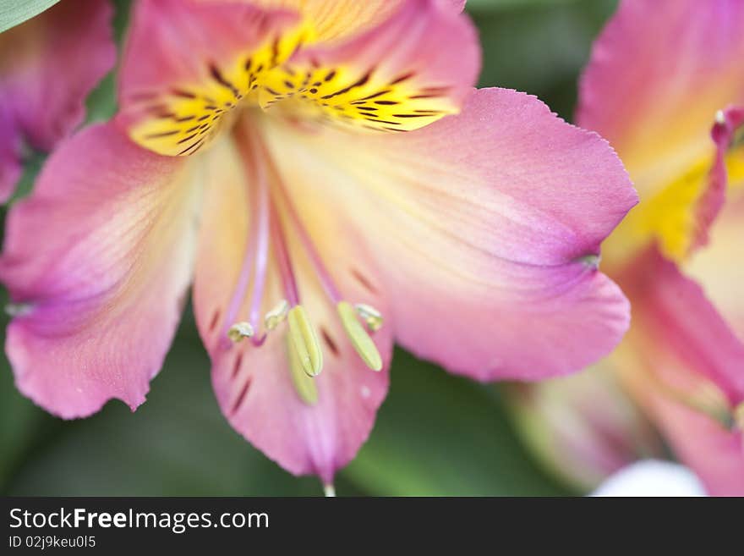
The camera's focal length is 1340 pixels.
<question>is the veined petal at pixel (481, 231) thinner than 0.05 metres across
Answer yes or no.</question>
<answer>yes</answer>
